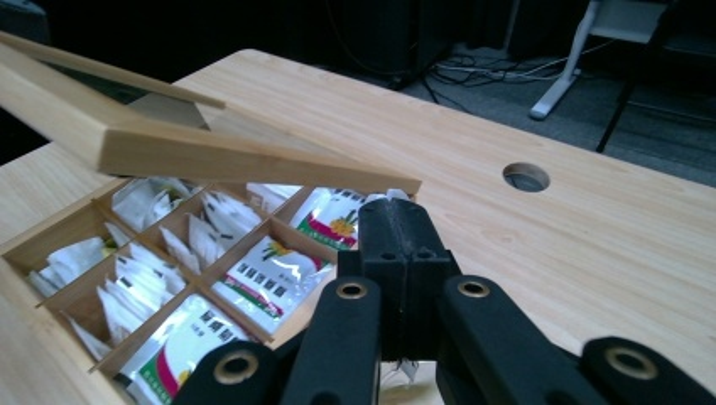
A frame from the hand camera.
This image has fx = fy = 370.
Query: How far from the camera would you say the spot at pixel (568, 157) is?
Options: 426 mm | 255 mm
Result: 426 mm
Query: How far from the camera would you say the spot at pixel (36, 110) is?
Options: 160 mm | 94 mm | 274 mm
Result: 94 mm
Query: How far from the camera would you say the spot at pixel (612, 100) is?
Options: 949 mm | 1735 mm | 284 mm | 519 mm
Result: 1735 mm
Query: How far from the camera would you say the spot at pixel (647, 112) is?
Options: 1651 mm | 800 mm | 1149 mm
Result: 1651 mm
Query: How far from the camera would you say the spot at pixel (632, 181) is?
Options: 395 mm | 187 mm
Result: 395 mm
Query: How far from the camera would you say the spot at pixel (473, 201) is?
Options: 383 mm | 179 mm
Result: 383 mm
